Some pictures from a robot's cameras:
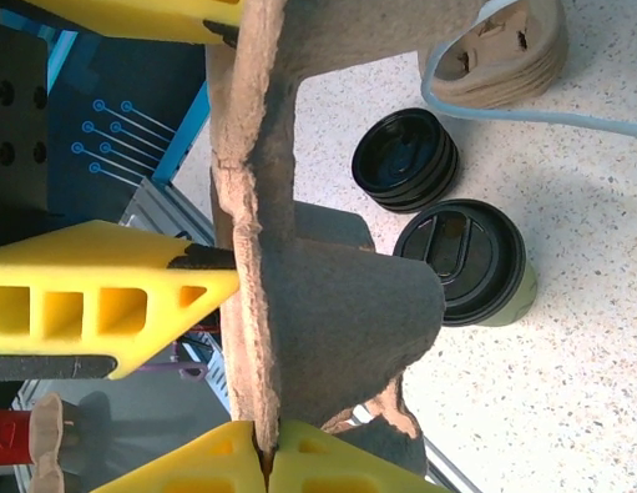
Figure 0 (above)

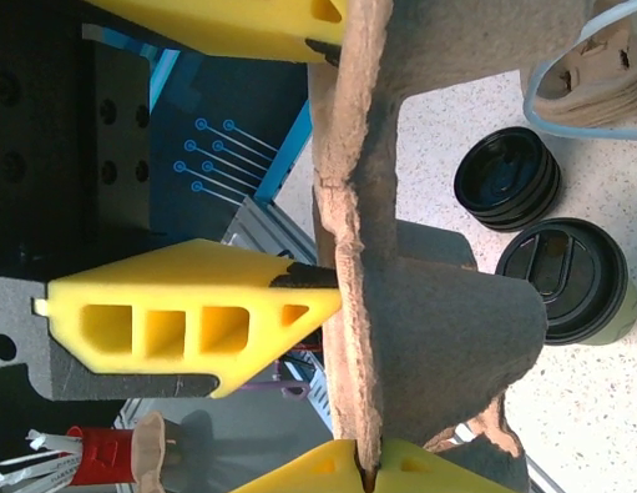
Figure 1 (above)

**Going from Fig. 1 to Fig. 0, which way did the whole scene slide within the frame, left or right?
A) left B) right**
A

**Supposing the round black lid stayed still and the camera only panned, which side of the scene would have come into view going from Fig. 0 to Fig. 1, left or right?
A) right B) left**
B

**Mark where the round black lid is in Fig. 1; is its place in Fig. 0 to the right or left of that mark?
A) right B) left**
B

